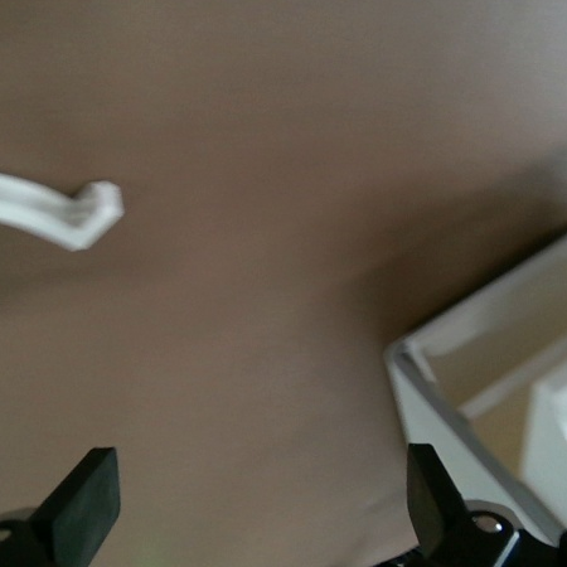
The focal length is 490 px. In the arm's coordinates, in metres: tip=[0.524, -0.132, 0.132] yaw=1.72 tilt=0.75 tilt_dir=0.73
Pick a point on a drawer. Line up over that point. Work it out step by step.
Drawer: at (495, 367)
Where the gripper would land: (155, 240)
Gap right in the image ≈ 0.246 m
Gap up in the image ≈ -0.185 m
Image right, in the arm's axes = (cos(yaw), sin(yaw)) = (cos(1.72), sin(1.72)) = (-0.149, 0.989)
Image up, in the arm's axes = (-sin(yaw), cos(yaw)) = (-0.989, -0.149)
Move = gap right · image right + gap up · image up = 0.246 · (-0.149, 0.989) + (-0.185) · (-0.989, -0.149) = (0.146, 0.271) m
Goal = tip + move = (0.524, -0.132) + (0.146, 0.271) = (0.670, 0.139) m
Distance to move = √(0.146² + 0.271²) = 0.308 m
Lined up before moving (within 0.02 m)? 0.308 ≥ 0.02, so no
